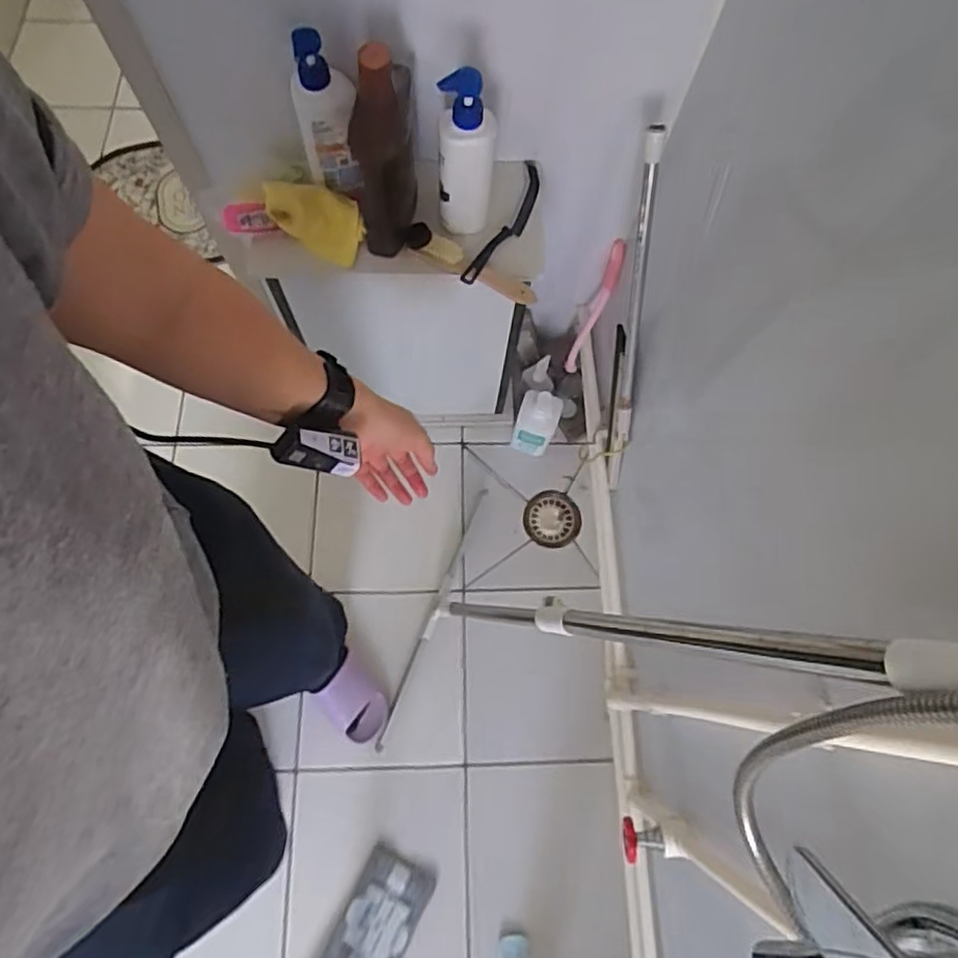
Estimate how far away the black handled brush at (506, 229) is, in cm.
91.8
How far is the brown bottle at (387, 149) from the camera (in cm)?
79.8
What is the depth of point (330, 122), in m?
0.793
